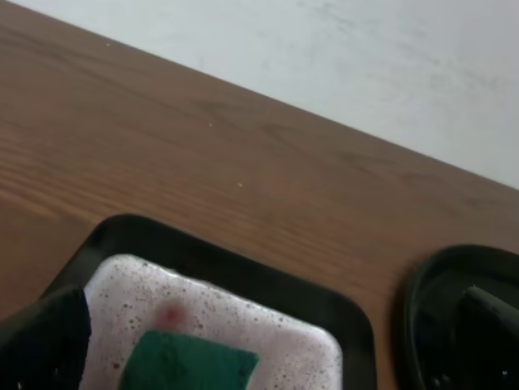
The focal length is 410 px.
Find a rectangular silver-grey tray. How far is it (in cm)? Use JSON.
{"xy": [233, 265], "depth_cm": 27.4}
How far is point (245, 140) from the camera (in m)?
0.473
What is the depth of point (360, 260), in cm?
38.0
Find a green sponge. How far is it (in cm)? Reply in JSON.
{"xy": [188, 366], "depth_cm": 20.9}
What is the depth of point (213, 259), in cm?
27.3
